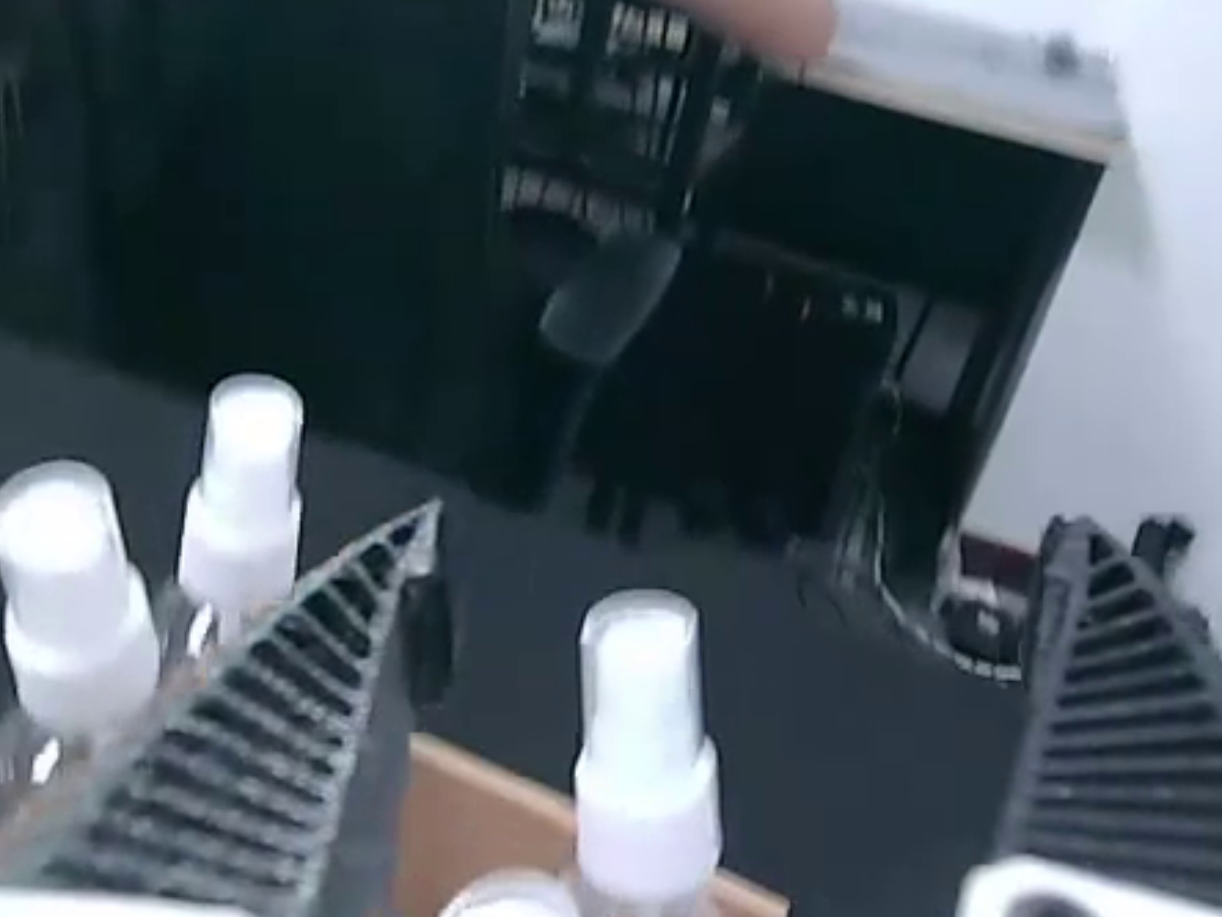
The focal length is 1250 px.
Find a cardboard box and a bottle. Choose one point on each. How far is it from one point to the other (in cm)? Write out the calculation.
Cardboard box: at (477, 819), depth ~ 28.0 cm
Bottle: at (648, 764), depth ~ 18.5 cm
Offset across the image ~ 5.6 cm
Depth offset = 28.0 - 18.5 = 9.5 cm
Distance = sqrt(offset across the image**2 + depth offset**2) = sqrt(5.6**2 + 9.5**2) = 11.0 cm
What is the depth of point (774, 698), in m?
0.386
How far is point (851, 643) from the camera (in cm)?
41.6
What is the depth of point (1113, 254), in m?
1.409
